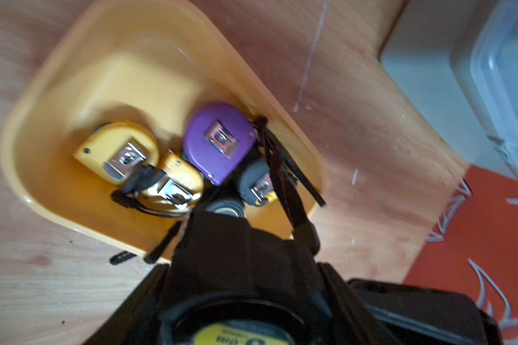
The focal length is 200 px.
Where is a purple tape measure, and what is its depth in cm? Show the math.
Pixel: (220, 135)
Opposite edges: (194, 165), (241, 113)
Size in the image = √((241 - 194)² + (165 - 113)²) = 70 px
Real size ≈ 6.8 cm
Depth = focal length × real size / size in the image = 200 × 6.8 / 70 = 19.4 cm
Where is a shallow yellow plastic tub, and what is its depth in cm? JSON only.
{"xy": [143, 62], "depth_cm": 18.3}
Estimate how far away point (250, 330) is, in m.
0.07
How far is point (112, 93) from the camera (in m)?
0.18
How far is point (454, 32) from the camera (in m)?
0.21
